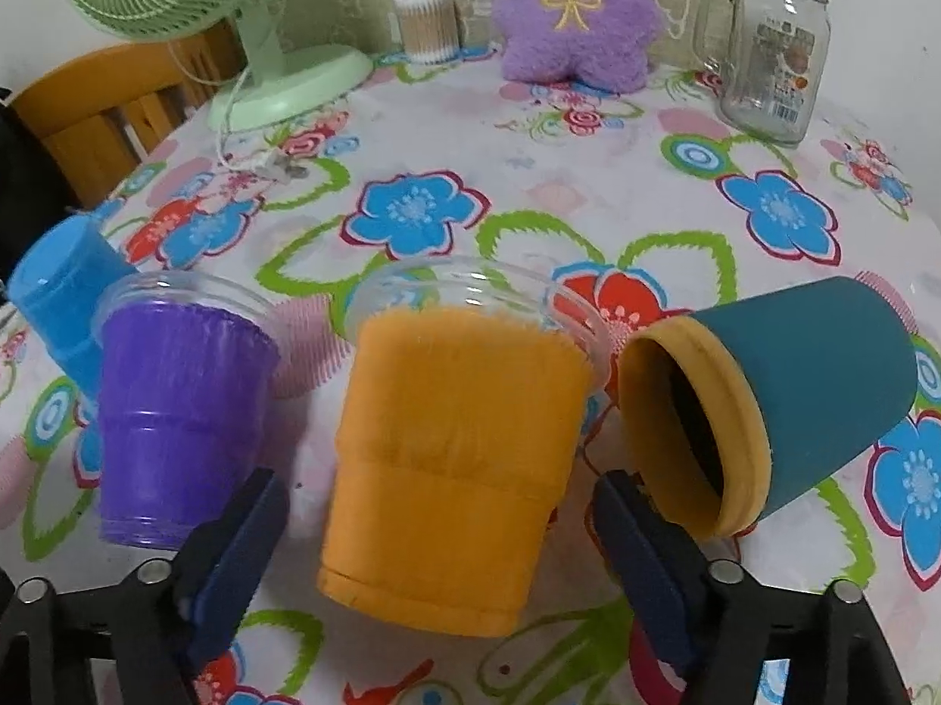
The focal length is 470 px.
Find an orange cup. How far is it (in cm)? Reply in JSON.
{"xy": [444, 464], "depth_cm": 9.4}
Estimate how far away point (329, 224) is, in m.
0.244
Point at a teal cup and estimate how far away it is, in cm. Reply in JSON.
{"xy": [814, 395], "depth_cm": 9.3}
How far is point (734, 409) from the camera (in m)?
0.093
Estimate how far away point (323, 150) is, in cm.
29.9
